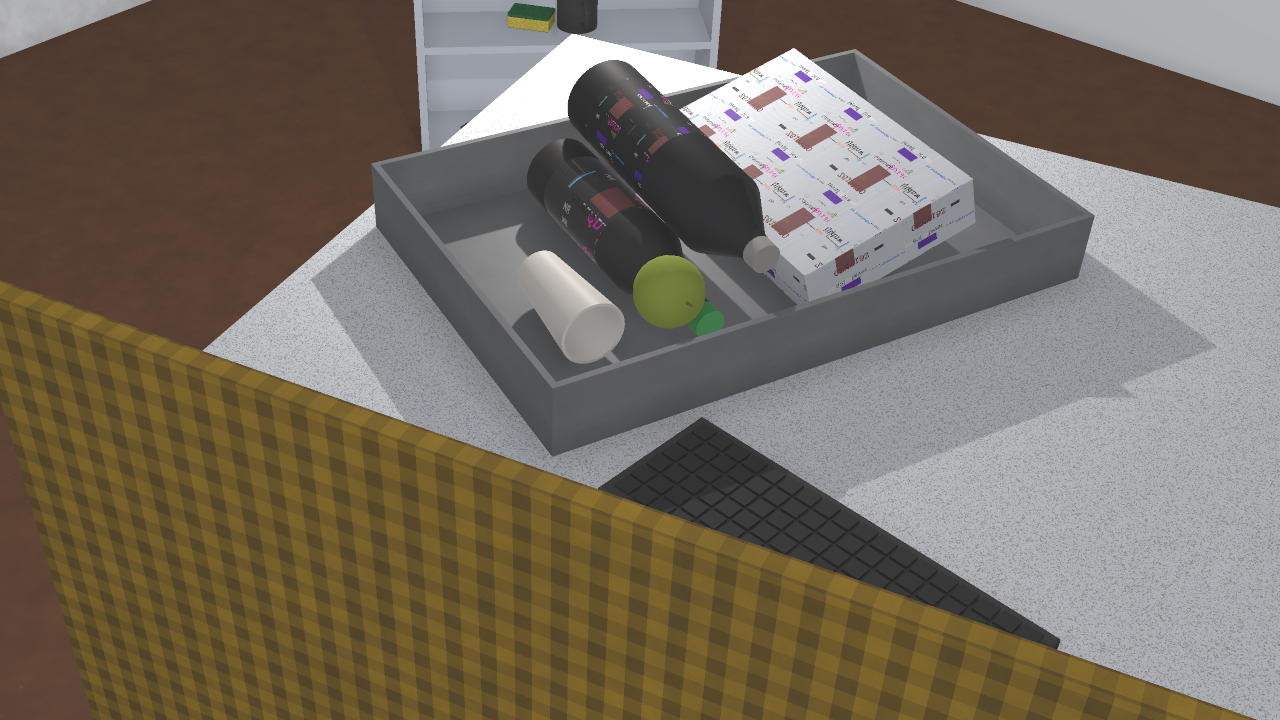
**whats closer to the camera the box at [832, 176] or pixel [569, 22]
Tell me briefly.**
Closer: the box at [832, 176]

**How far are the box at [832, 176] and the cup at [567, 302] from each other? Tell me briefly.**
Estimated: 0.32 m.

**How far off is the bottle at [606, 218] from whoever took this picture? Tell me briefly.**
About 1.44 m.

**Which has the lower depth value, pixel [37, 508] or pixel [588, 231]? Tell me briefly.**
Pixel [37, 508] sits closer.

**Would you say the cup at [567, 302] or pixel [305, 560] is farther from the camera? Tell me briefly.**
The cup at [567, 302], I'd say.

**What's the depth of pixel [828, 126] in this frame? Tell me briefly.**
About 1.54 m.

